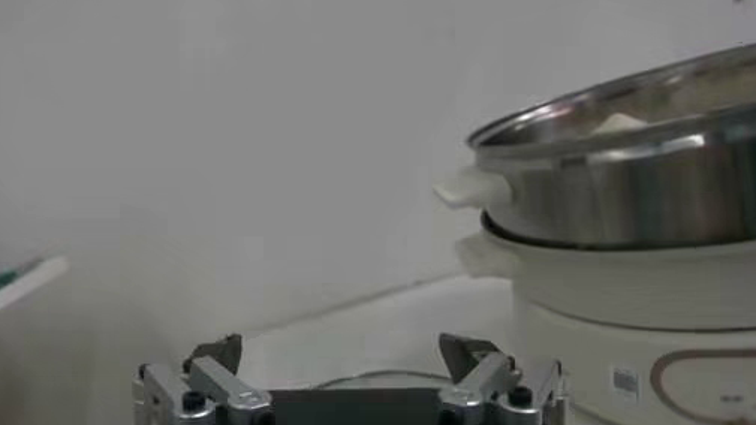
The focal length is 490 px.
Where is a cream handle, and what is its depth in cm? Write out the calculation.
Location: (476, 189)
Opposite edges: (434, 187), (509, 187)
Size in the image = 509 - 434 = 75 px
Actual size ~ 5.9 cm
Distance = focal length * actual size / size in the image = 490 * 5.9 / 75 = 38.5 cm
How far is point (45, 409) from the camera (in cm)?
79.0
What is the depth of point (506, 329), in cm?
53.3
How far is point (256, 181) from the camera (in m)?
0.701
